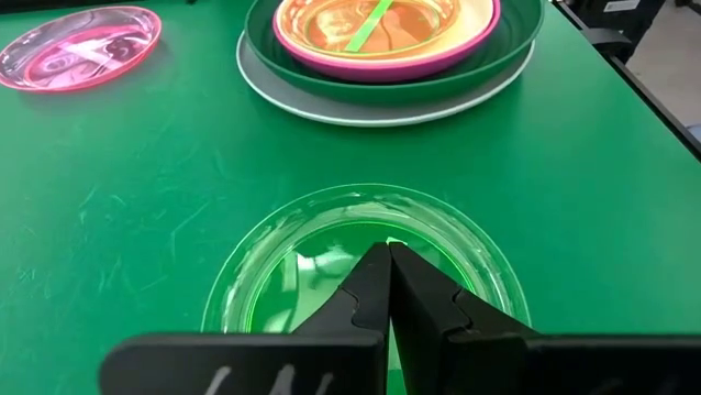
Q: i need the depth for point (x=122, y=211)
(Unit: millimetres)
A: 240 mm
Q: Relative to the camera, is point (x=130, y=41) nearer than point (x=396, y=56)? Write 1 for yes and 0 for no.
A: 0
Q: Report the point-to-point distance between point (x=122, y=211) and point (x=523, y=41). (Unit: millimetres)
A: 317 mm
